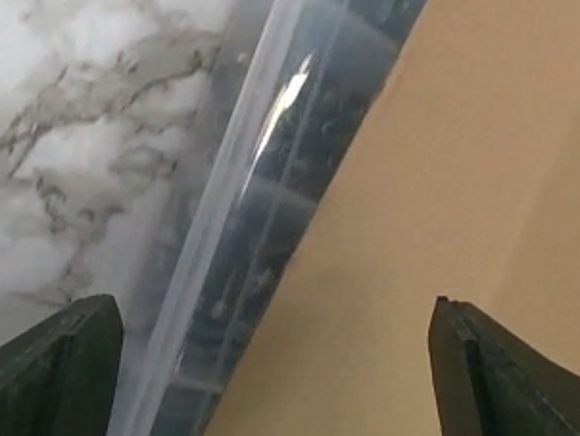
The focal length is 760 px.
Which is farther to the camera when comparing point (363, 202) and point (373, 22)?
point (373, 22)

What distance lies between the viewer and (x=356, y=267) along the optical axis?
0.180 meters

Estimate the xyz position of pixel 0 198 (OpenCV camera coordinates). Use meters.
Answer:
(-0.074, -0.005, 0.195)

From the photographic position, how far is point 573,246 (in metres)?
0.253

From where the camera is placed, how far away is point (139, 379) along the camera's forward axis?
0.605ft

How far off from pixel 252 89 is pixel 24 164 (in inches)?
2.48

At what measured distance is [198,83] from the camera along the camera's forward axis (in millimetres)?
224

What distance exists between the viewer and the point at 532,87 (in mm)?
215

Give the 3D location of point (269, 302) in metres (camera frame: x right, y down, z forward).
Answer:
(-0.004, 0.019, 0.167)

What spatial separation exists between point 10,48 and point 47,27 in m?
0.011

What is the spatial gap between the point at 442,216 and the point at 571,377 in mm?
97

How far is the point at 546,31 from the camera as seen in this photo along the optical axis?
0.710 ft

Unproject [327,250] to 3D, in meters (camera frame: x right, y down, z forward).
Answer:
(0.009, 0.008, 0.174)

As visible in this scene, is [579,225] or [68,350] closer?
[68,350]

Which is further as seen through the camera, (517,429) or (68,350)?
(68,350)

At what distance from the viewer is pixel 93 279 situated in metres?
0.211

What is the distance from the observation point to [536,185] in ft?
0.731

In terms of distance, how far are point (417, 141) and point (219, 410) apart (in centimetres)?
8.1

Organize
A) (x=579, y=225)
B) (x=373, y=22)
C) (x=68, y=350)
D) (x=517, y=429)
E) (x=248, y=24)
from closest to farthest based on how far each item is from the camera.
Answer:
(x=517, y=429) < (x=68, y=350) < (x=373, y=22) < (x=248, y=24) < (x=579, y=225)

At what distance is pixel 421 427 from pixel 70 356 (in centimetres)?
10.5

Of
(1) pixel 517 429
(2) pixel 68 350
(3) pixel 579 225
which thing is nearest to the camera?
(1) pixel 517 429

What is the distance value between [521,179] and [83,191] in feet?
0.406

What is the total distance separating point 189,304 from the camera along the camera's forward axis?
182 mm
